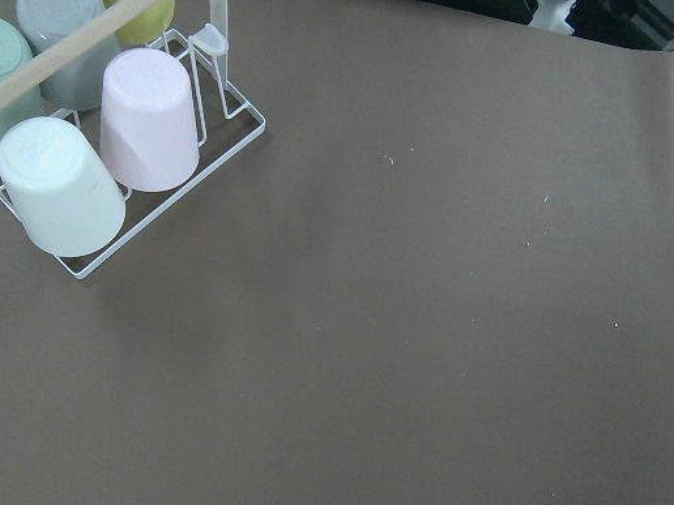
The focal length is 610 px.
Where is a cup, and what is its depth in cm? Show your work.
Location: (68, 202)
Edge pixels: (27, 120), (92, 251)
Apparent size = √((92 - 27)² + (251 - 120)²) = 146 px
Real size ≈ 10.2 cm
Depth = focal length · real size / apparent size = 610 · 10.2 / 146 = 42.6 cm
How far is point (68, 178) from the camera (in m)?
0.390
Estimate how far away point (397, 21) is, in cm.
64.7
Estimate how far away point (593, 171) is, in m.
0.640
